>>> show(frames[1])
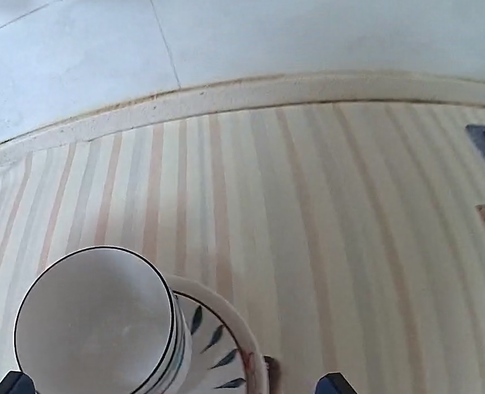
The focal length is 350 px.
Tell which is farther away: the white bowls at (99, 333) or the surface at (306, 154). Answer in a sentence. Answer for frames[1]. The more distant is the surface at (306, 154).
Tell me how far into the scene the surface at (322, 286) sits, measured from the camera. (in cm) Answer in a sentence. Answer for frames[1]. The camera is 32.4cm from the surface at (322, 286).
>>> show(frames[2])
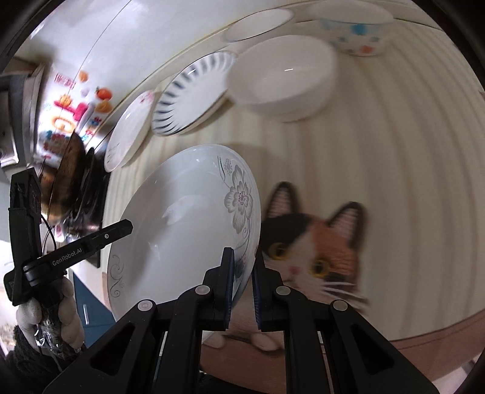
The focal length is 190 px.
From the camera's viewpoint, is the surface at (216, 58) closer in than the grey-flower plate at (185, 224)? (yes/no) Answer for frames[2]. no
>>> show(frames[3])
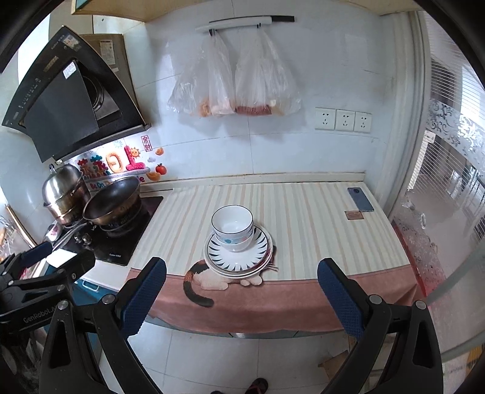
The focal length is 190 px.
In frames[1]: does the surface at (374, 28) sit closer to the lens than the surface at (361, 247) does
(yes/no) no
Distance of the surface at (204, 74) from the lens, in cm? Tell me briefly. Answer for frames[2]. 27.8cm or so.
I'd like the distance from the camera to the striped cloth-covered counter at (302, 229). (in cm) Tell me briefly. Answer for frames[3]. About 60.5cm.
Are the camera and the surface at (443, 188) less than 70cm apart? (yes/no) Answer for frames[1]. yes
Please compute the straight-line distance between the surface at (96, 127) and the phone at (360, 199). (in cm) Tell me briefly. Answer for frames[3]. Somewhere around 105.9cm.
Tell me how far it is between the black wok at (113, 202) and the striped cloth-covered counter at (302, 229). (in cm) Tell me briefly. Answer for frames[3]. Around 82.7cm.
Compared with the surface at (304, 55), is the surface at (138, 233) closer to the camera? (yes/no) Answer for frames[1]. yes
